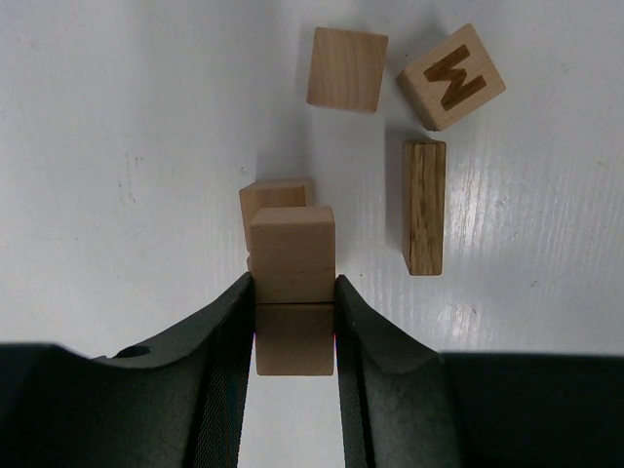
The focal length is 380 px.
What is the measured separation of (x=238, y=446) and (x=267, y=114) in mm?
146

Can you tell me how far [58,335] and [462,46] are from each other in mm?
279

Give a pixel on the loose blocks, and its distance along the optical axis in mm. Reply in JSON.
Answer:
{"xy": [348, 68], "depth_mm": 154}

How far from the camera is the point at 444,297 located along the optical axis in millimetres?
207

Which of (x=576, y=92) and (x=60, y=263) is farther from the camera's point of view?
(x=60, y=263)

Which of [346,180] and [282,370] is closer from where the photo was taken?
[282,370]

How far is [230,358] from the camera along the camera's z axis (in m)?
0.10

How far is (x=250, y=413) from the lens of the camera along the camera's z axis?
0.24m

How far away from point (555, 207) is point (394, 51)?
11.0 centimetres

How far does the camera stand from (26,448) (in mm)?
35

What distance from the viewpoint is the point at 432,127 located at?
0.17 meters

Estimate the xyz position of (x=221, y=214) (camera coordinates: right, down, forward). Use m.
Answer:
(-0.048, -0.012, 0.208)

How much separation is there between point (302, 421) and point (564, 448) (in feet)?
0.77

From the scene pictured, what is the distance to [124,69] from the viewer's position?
192 millimetres

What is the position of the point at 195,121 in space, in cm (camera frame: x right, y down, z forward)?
(-5.9, -5.9, 19.6)

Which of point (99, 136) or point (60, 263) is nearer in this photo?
point (99, 136)

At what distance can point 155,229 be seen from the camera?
0.21 metres

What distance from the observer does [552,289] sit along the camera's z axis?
0.653ft
